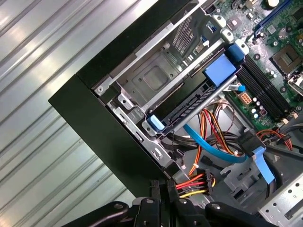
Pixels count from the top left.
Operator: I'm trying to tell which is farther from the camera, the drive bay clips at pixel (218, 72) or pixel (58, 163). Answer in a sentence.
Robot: Pixel (58, 163) sits farther back.
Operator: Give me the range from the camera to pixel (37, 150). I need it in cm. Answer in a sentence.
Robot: That's 35 cm.
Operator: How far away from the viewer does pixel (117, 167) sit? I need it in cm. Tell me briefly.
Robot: Roughly 17 cm.
